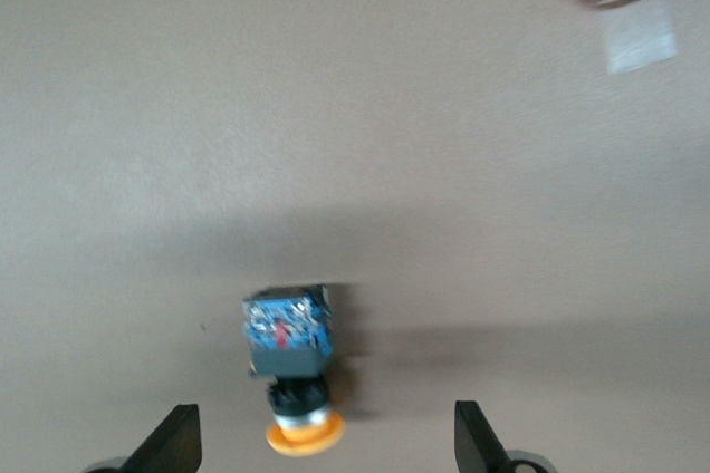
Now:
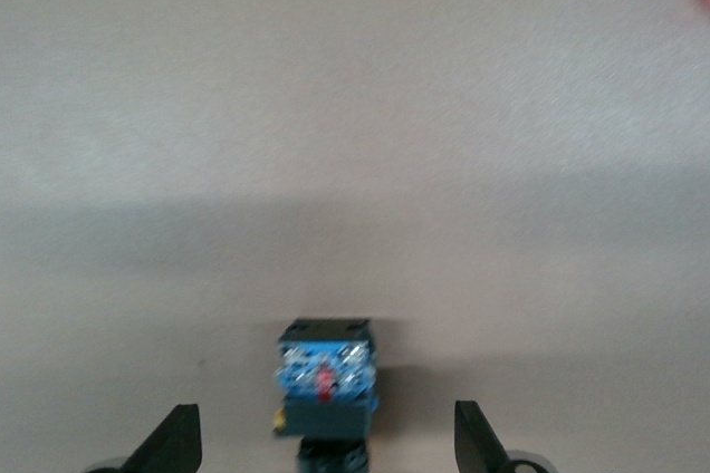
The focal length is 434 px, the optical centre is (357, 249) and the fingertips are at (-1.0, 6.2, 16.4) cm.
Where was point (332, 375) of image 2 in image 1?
[285, 326]
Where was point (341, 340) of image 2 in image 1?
[288, 298]
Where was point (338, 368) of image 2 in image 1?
[290, 320]
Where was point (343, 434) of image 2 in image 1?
[300, 372]
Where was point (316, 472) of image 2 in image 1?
[281, 403]
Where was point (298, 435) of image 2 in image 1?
[265, 375]
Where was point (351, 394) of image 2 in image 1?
[302, 340]
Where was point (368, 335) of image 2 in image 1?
[319, 294]
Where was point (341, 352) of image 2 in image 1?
[289, 307]
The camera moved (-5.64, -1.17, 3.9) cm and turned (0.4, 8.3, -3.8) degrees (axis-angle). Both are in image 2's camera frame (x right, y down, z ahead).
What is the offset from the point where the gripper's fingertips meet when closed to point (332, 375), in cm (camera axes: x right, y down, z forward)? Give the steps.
Match in image 1: (285, 326)
Lens distortion: small
With the camera's turn undone = (285, 326) rotated by (-0.4, -8.3, 3.8) degrees = (213, 325)
Shift in x = 213 - 332 = -119 px
Pixels from centre = 213 - 357 = -144 px
Depth = (focal length · move right - pixels from centre · move ahead) / shift = (434 · (-5.64) - (-144) · 3.9) / (-119) = (-2447.76 - (-561.6)) / (-119) = -1886.16 / (-119) = 15.9 cm
Right of the camera = (x - centre x) · depth / focal length = (332 - 357) · 15.9 / 434 = -0.9 cm
Down from the camera = (y - centre y) · depth / focal length = (375 - 249) · 15.9 / 434 = 4.6 cm
From the fingertips = (right, down, depth) - fingertips = (-0.9, 4.6, 15.9) - (-1.0, 6.2, 16.4) = (0.1, -1.6, -0.5) cm
Between the fingers? maybe
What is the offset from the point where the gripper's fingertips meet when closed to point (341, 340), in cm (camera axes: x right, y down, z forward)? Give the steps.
Match in image 1: (288, 298)
Lens distortion: small
With the camera's turn undone = (288, 298) rotated by (-0.4, -8.3, 3.8) degrees = (218, 296)
Shift in x = 218 - 341 = -123 px
Pixels from centre = 218 - 357 = -139 px
Depth = (focal length · move right - pixels from centre · move ahead) / shift = (434 · (-5.64) - (-139) · 3.9) / (-123) = (-2447.76 - (-542.1)) / (-123) = -1905.66 / (-123) = 15.5 cm
Right of the camera = (x - centre x) · depth / focal length = (341 - 357) · 15.5 / 434 = -0.6 cm
Down from the camera = (y - centre y) · depth / focal length = (340 - 249) · 15.5 / 434 = 3.2 cm
From the fingertips = (right, down, depth) - fingertips = (-0.6, 3.2, 15.5) - (-1.0, 6.2, 16.4) = (0.4, -3.0, -0.9) cm
Between the fingers? no
